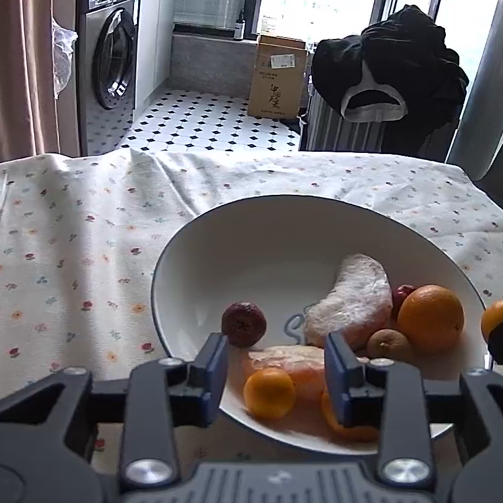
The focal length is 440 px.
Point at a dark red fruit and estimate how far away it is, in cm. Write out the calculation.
Pixel: (242, 320)
Edge pixels: (229, 305), (257, 342)
Span in pixels = √((257 − 229)² + (342 − 305)²) = 46 px
Physical span ≈ 2.6 cm
Distance from the camera = focal length × physical span / span in pixels = 440 × 2.6 / 46 = 24.9 cm
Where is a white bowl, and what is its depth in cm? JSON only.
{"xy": [275, 253], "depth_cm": 31.2}
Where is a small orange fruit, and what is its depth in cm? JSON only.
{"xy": [432, 312], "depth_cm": 24.6}
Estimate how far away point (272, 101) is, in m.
2.412
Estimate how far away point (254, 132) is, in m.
2.285
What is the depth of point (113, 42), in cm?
156.5
